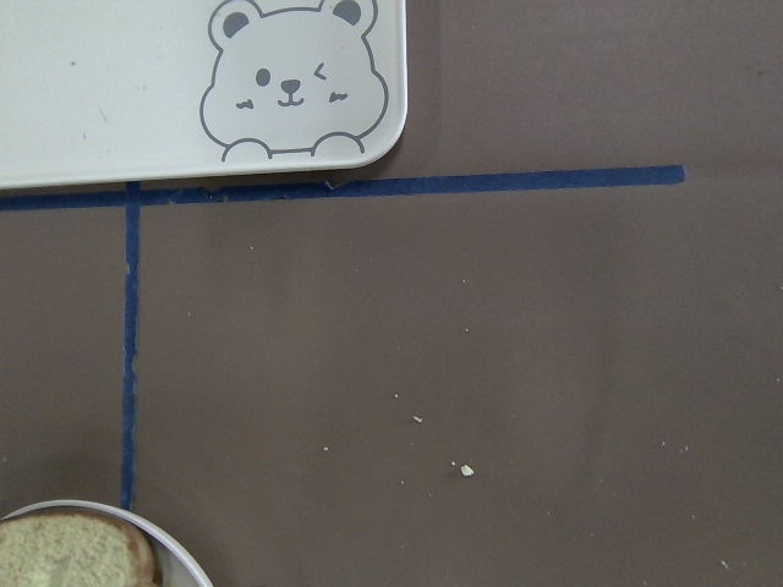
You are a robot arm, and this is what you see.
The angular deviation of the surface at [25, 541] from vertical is 76°.
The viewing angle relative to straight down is 10°.
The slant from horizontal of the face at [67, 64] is 1°.
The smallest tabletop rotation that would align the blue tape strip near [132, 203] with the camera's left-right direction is 90°.
